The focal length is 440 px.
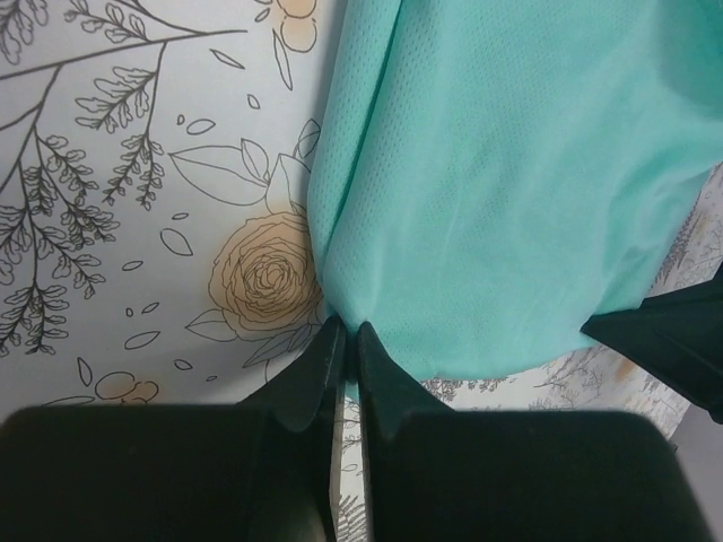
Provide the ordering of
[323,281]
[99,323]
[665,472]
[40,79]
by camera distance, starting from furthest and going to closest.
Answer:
[323,281], [99,323], [40,79], [665,472]

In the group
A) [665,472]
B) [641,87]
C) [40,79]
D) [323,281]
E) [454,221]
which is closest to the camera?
[665,472]

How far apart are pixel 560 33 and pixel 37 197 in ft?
0.522

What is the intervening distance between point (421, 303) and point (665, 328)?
17.1 cm

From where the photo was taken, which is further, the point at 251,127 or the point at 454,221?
the point at 454,221

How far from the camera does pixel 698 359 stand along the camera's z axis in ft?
0.804

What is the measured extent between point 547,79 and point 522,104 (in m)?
0.013

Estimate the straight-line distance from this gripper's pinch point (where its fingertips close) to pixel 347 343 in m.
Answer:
0.033

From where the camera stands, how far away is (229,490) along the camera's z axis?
1.17 inches

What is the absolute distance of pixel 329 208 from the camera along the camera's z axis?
0.125 m

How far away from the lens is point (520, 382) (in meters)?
0.262

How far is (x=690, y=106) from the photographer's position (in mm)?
203

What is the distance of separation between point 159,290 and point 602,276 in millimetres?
215

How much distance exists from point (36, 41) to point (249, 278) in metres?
0.069

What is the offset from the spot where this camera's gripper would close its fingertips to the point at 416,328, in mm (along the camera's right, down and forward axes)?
(25, 2, 19)

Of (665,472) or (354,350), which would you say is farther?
(354,350)

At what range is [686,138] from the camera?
21.3 centimetres

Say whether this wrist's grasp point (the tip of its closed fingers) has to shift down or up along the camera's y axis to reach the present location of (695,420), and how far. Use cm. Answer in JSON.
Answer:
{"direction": "down", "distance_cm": 21.0}

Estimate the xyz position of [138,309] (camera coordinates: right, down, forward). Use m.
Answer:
(-0.054, 0.009, 0.111)

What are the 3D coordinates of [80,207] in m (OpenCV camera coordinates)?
(-0.058, -0.015, 0.094)

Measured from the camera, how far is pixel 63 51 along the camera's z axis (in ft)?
0.269

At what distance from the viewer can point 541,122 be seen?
15.9 centimetres

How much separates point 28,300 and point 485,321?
16.2 centimetres

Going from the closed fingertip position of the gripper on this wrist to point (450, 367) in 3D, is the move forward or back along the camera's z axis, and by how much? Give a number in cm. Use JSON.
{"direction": "forward", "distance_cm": 4.0}

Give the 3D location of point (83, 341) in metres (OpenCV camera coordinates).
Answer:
(-0.065, 0.016, 0.106)

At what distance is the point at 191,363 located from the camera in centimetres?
12.6
